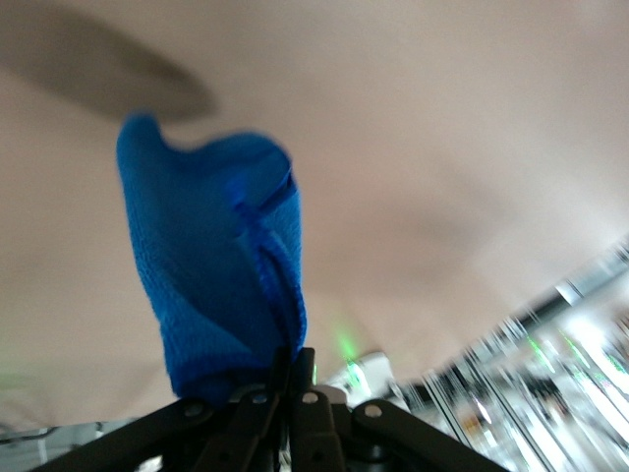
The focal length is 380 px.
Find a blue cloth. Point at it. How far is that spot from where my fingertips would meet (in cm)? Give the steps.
Where the fingertips would meet: at (293, 384), depth ≈ 16.4 cm
Blue cloth: at (212, 208), depth ≈ 20.4 cm
Ahead = object depth - fingertip depth = 20.4 - 16.4 = 4.0 cm
Right of the fingertips ≈ -4.6 cm
Down from the fingertips ≈ -7.9 cm
Straight-line distance = √(ahead² + right² + down²) = √(4.0² + (-4.6)² + (-7.9)²) = 10.0 cm
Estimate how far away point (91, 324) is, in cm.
56.4
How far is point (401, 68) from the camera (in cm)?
44.3
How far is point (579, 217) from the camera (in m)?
1.005
